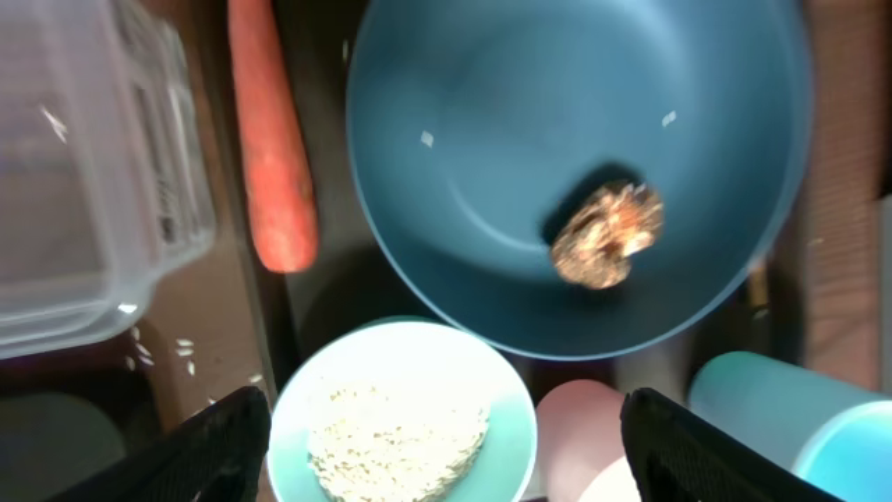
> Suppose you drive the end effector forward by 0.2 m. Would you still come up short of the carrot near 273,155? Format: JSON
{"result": false}
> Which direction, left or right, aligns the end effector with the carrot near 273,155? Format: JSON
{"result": "left"}
